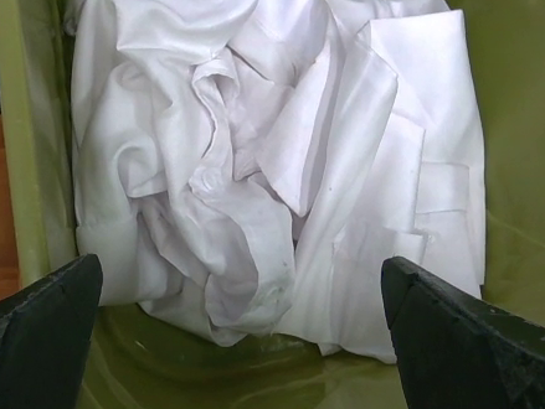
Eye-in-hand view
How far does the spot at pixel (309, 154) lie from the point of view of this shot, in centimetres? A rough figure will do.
~25 centimetres
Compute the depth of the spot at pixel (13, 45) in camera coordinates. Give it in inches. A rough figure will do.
~6 inches
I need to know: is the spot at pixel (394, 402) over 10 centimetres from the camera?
yes
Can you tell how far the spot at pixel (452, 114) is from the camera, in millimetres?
~294 millimetres
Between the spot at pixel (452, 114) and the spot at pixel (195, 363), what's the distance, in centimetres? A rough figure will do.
~21 centimetres
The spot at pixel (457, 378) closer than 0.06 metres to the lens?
no
